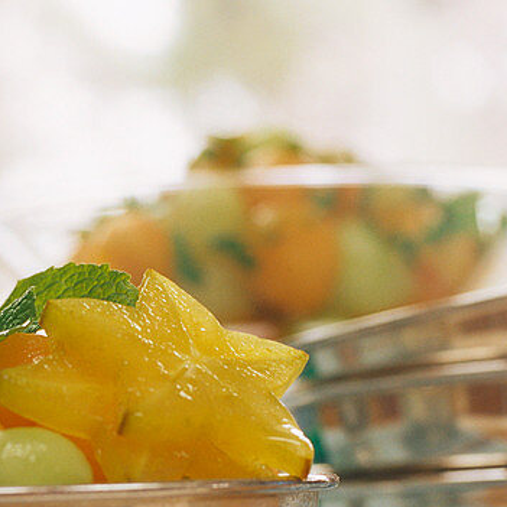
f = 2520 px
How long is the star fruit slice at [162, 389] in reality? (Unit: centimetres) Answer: 6.1 cm
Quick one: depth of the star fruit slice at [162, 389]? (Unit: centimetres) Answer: 49.0 cm
